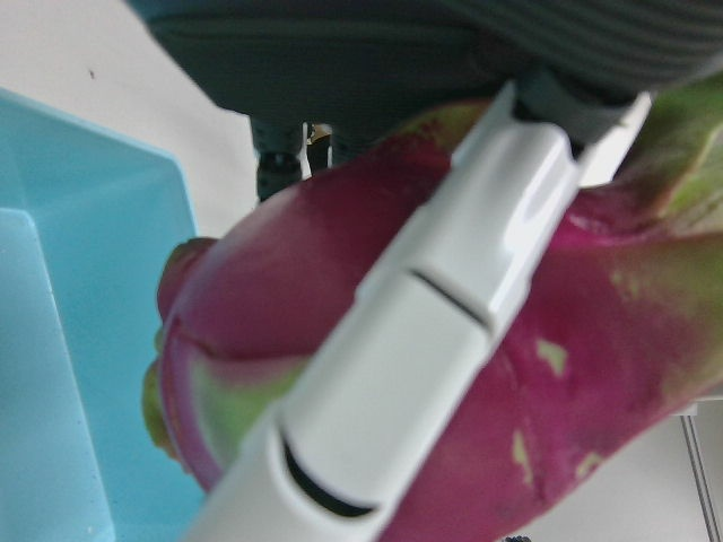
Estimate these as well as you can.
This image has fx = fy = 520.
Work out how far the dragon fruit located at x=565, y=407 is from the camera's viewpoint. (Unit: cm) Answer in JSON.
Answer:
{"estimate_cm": 8.7}
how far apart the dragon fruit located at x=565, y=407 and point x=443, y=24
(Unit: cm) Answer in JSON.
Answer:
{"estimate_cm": 6.3}
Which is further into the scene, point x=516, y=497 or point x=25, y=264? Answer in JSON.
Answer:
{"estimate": "point x=25, y=264"}
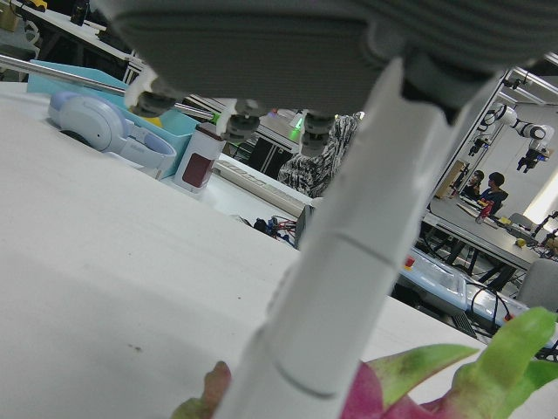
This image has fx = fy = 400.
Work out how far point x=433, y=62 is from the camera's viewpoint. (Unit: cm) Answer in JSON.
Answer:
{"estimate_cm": 6.9}
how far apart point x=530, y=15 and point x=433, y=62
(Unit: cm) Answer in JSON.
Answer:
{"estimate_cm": 1.5}
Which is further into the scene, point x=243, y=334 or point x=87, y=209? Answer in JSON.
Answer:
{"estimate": "point x=87, y=209"}
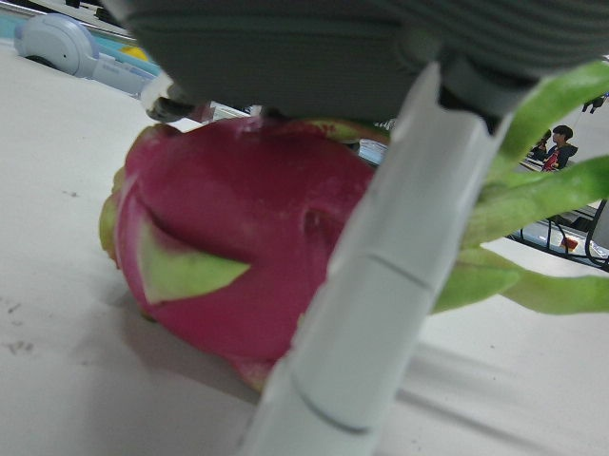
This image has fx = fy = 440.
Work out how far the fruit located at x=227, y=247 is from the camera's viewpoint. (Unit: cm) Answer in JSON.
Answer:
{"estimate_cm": 13.2}
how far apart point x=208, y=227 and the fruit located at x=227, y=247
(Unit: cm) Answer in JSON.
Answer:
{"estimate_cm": 0.8}
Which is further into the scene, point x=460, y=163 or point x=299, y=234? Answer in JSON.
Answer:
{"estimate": "point x=299, y=234"}
